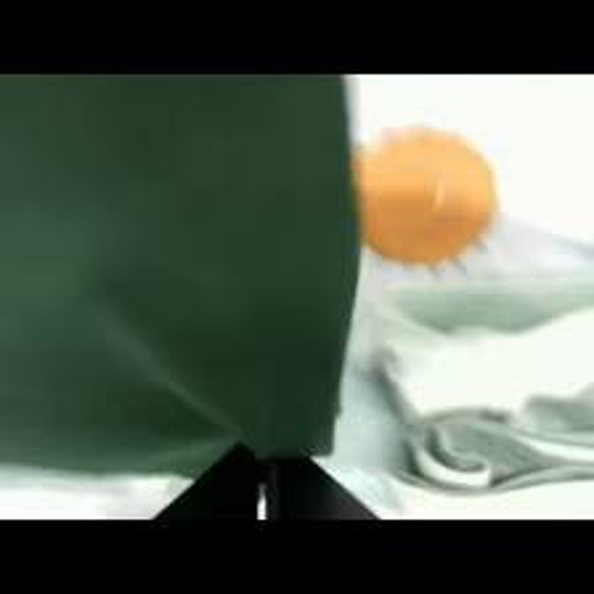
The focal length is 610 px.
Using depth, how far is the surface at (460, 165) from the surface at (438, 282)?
1.5 inches
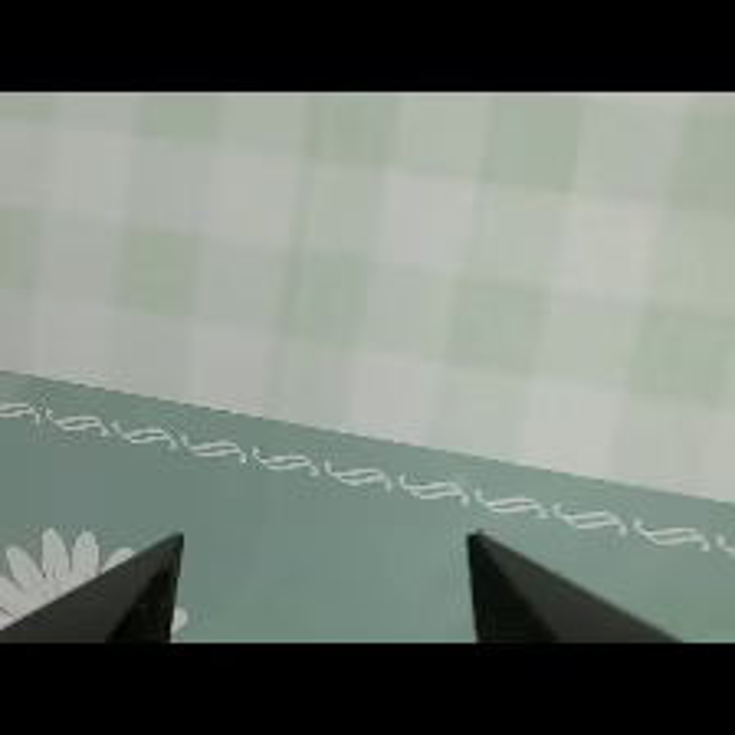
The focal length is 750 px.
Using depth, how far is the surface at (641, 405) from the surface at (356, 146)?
6.7 inches
